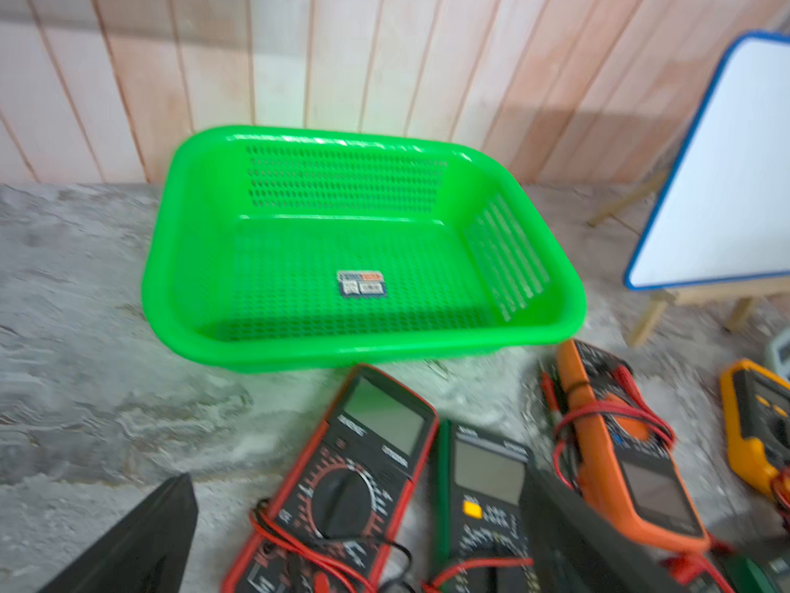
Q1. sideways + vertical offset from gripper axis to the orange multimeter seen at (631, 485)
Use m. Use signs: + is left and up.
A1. [-0.212, -0.161]

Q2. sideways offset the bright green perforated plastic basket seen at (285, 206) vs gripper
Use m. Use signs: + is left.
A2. 0.090

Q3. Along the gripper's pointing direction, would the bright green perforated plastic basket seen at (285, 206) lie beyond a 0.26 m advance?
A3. Yep

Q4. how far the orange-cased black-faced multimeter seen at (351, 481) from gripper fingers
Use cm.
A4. 17.4

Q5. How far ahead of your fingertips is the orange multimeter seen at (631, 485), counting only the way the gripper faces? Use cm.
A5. 11.4

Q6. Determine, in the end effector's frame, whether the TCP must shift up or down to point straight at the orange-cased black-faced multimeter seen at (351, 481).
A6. down

